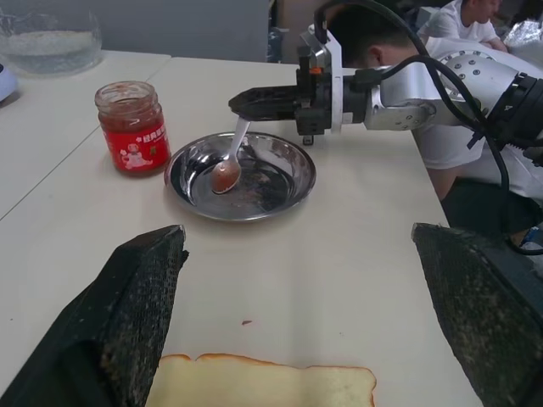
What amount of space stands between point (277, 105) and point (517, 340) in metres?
0.302

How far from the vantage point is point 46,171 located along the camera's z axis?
1.134 feet

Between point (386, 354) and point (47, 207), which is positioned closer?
point (386, 354)

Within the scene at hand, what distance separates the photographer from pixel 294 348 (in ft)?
0.690

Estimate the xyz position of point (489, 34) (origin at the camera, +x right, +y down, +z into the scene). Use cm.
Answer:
(63.7, -49.8, 94.4)

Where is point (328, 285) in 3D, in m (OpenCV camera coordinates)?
(0.044, 0.059, 0.247)

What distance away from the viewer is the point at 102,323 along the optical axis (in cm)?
5.7

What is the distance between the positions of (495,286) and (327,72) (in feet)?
0.952

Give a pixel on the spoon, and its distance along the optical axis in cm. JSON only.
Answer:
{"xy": [236, 148], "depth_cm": 35.0}

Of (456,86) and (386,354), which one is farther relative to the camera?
(456,86)

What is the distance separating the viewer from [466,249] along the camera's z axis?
75 millimetres

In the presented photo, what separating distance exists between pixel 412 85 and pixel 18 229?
0.367 meters

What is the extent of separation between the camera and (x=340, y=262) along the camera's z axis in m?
0.264

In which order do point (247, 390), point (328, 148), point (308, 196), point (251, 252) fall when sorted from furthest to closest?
point (328, 148), point (308, 196), point (251, 252), point (247, 390)

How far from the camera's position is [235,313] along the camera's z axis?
0.228m

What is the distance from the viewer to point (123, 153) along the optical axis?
319mm

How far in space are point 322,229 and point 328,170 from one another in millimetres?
84

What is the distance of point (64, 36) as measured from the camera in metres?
0.538
